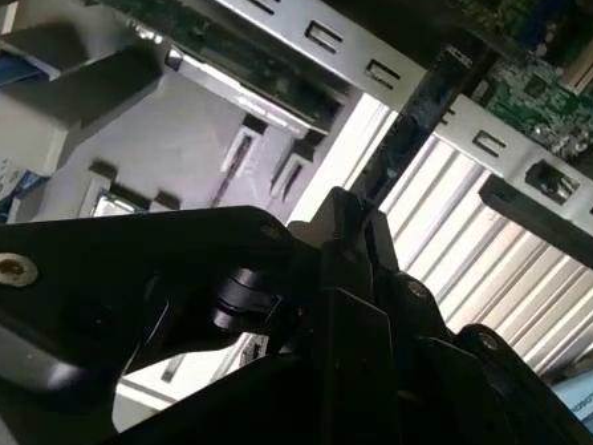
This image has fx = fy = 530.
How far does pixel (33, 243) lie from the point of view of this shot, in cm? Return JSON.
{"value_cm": 8.1}
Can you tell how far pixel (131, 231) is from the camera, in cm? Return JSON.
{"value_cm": 9.2}
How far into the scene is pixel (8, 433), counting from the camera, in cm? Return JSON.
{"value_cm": 6.3}
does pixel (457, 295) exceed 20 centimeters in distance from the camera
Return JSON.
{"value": true}
